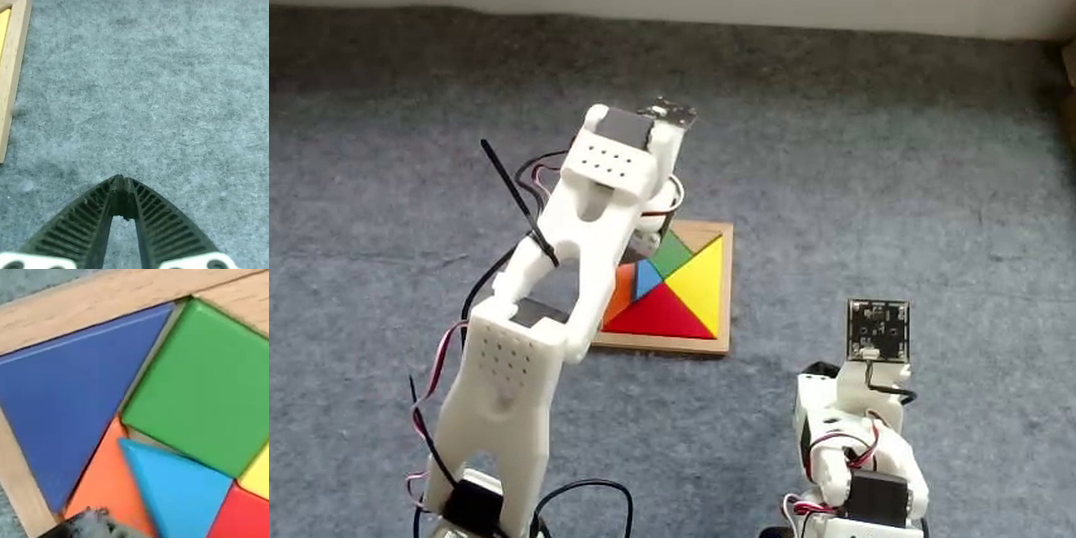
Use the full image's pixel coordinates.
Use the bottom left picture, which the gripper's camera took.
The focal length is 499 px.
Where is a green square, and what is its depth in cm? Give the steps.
Position in the image: (220, 387)
Edges: (186, 453), (254, 332)
Size in the image = √((254 − 186)² + (453 − 332)²) = 139 px
Actual size ≈ 3.4 cm
Depth = focal length × actual size ÷ size in the image = 499 × 3.4 ÷ 139 = 12.2 cm
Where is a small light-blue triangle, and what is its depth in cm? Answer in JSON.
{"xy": [176, 493], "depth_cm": 13.6}
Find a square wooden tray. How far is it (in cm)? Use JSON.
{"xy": [37, 309], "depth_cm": 11.4}
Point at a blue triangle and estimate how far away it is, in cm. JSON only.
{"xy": [66, 398], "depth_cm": 12.5}
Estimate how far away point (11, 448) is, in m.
0.133
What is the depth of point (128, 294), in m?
0.112
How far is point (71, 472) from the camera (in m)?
0.136
